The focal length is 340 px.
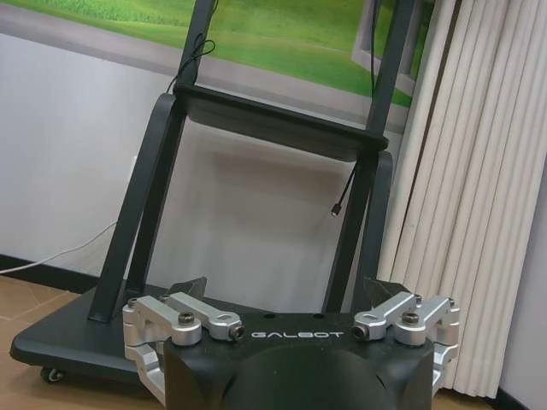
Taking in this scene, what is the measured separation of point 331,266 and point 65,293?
2.592 ft

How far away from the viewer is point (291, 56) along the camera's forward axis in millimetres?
1006

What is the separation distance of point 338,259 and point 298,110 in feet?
1.50

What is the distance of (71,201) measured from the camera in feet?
3.26

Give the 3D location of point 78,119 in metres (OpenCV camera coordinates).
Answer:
(-0.569, -0.267, 0.988)

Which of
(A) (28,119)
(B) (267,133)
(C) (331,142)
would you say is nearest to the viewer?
(C) (331,142)

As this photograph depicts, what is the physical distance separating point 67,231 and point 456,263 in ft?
3.65

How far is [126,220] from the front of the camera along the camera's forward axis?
691 millimetres

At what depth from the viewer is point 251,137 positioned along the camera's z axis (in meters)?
1.01

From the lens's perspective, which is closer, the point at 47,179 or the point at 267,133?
the point at 267,133

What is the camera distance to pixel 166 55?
99.3cm

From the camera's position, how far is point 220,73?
3.284 feet

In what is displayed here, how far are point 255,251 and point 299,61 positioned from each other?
1.934 ft

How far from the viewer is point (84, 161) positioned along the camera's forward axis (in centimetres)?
99.1

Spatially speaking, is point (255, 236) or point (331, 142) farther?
point (255, 236)

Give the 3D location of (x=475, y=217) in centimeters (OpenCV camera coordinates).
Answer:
(55.3, 2.3, 89.0)

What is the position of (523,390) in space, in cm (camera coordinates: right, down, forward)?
(64.5, 46.3, 84.5)

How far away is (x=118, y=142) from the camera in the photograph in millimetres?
993

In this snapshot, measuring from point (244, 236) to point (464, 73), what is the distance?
75.6cm

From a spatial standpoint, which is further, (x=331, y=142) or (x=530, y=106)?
(x=530, y=106)

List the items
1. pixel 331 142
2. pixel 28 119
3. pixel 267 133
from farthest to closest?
pixel 28 119, pixel 267 133, pixel 331 142

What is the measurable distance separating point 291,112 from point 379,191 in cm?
27.2

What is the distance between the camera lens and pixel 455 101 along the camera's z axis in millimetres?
891
